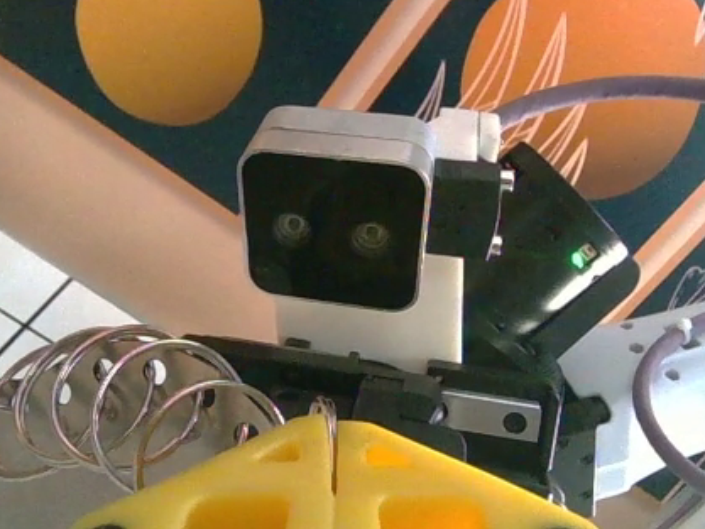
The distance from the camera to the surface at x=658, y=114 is 63.7 cm.
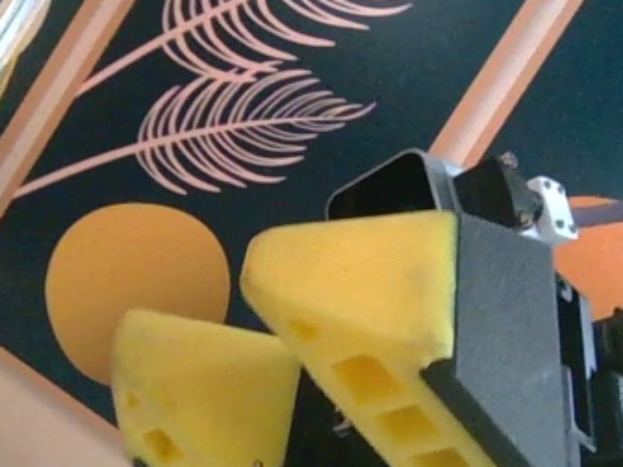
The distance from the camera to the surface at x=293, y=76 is 68.0 cm.
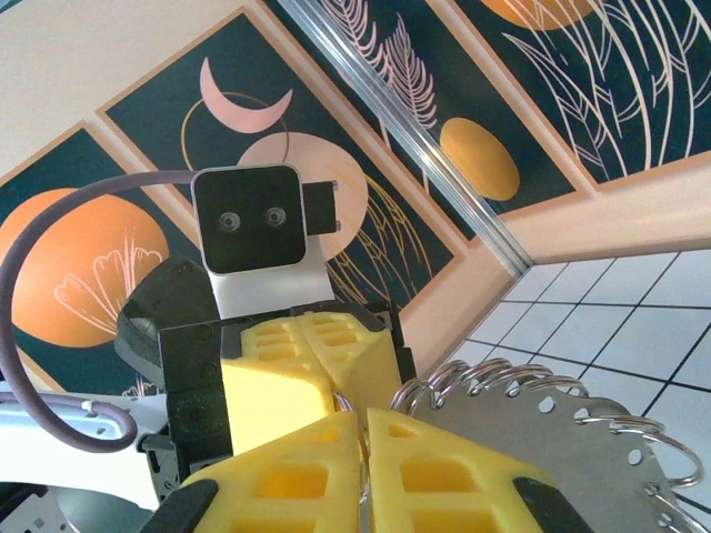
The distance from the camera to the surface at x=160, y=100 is 75.4 cm.
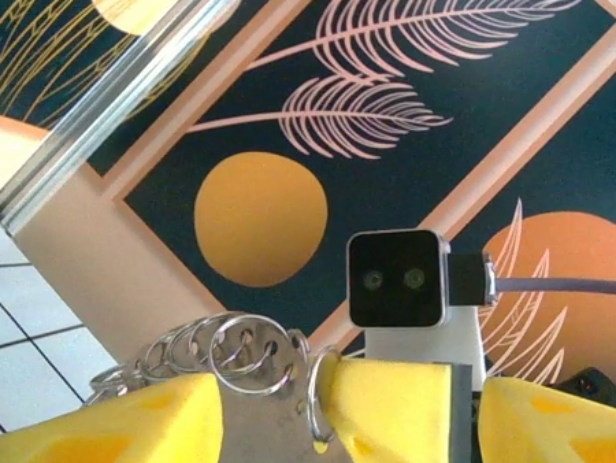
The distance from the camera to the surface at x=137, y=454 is 6.9 cm.
